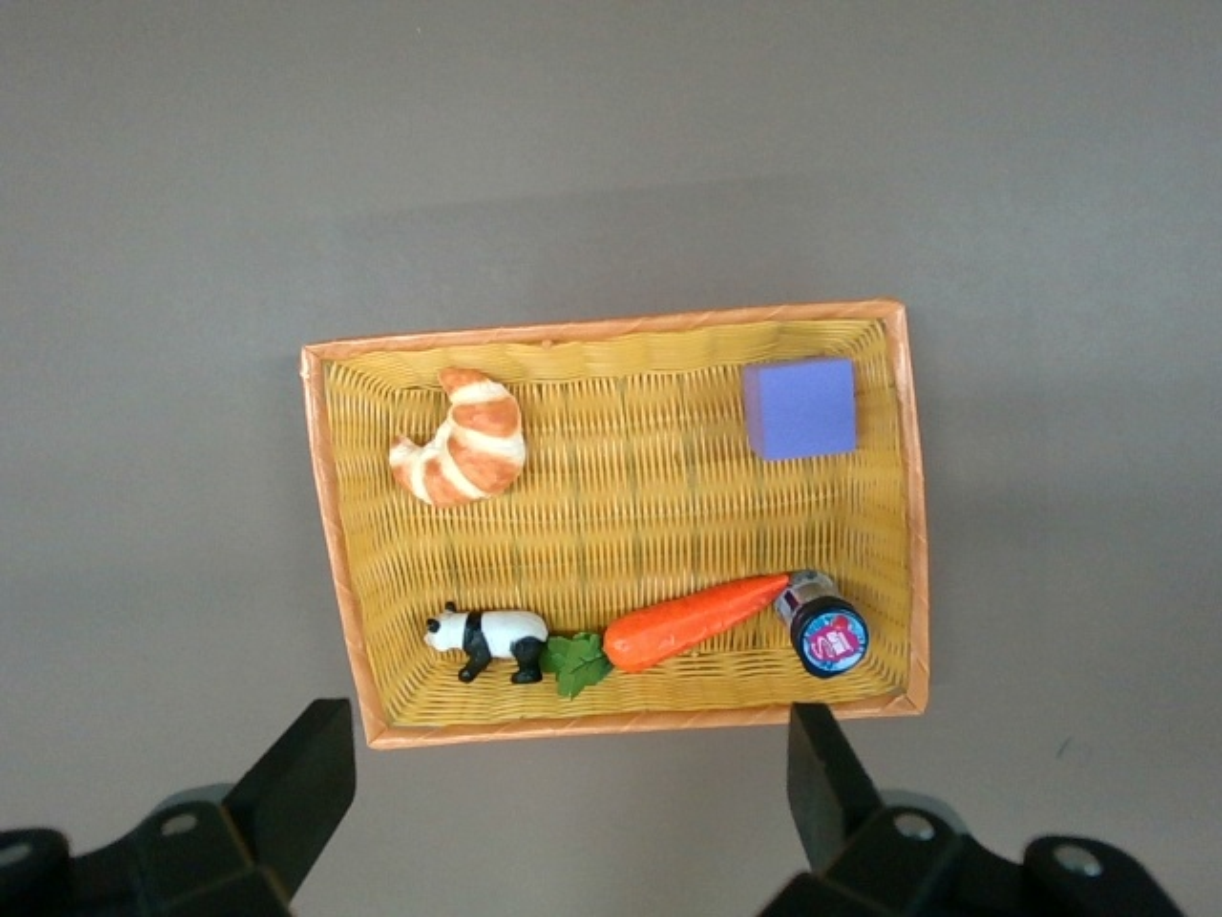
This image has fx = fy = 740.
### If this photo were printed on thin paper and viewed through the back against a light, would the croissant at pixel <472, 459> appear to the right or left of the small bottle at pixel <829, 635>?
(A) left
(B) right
B

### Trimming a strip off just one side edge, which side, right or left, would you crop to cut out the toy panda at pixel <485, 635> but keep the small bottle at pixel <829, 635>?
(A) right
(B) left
B

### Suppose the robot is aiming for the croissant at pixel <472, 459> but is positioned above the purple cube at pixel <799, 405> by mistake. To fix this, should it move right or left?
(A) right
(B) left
B

